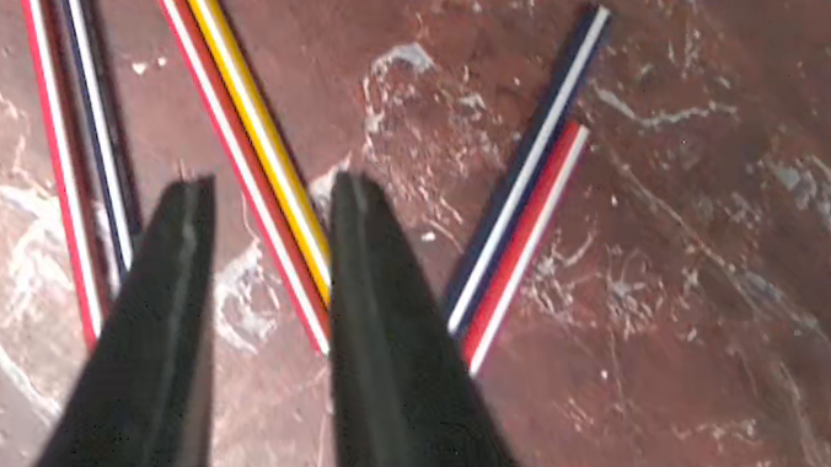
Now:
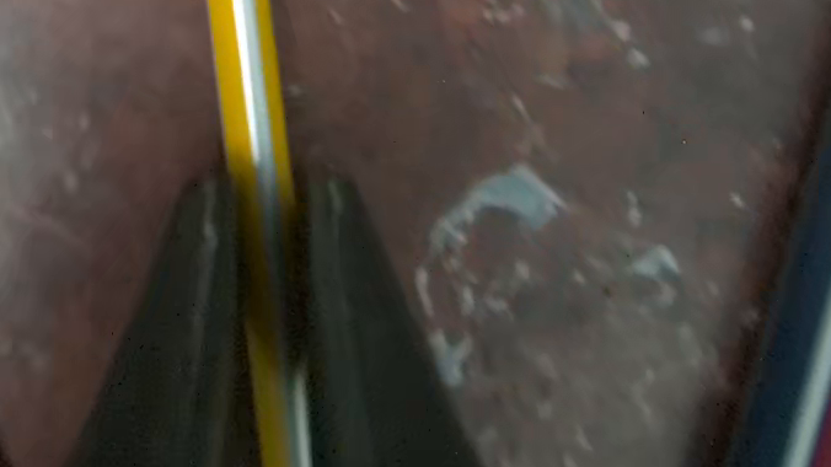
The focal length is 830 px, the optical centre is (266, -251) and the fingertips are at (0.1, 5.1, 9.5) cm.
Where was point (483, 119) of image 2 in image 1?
[402, 20]
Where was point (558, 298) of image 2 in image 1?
[426, 105]
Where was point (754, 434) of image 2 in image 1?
[505, 182]
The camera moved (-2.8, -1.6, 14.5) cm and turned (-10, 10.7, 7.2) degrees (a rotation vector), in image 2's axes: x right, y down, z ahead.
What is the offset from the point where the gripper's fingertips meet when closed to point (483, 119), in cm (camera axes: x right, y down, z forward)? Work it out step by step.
Same point in image 1: (402, 20)
Lens distortion: small
Corrected for the turn = (402, 20) rotated by (10, -10.7, -7.2) degrees = (266, -144)
Shift in y = -144 - 119 = -263 px
Pixels from centre = -144 - (-251) = 107 px
Depth = (focal length * move down - pixels from centre * move ahead) / shift = (830 * (-1.6) - 107 * 14.5) / (-263) = (-1328 - 1551.5) / (-263) = -2879.5 / (-263) = 10.9 cm
Right of the camera ≈ 2.9 cm
Down from the camera ≈ 4.6 cm
From the fingertips = (right, down, depth) - fingertips = (2.9, 4.6, 10.9) - (0.1, 5.1, 9.5) = (2.8, -0.5, 1.4) cm
Would closing now pinch that exact spot? no
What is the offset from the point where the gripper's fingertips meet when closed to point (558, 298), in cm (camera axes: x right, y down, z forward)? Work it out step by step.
Same point in image 1: (426, 105)
Lens distortion: small
Corrected for the turn = (426, 105) rotated by (10, -10.7, -7.2) degrees = (296, -73)
Shift in y = -73 - 298 = -371 px
Pixels from centre = -73 - (-251) = 178 px
Depth = (focal length * move down - pixels from centre * move ahead) / shift = (830 * (-1.6) - 178 * 14.5) / (-371) = (-1328 - 2581) / (-371) = -3909 / (-371) = 10.5 cm
Right of the camera ≈ 3.7 cm
Down from the camera ≈ 6.5 cm
From the fingertips = (right, down, depth) - fingertips = (3.7, 6.5, 10.5) - (0.1, 5.1, 9.5) = (3.6, 1.4, 1.0) cm
Would closing now pinch that exact spot? maybe
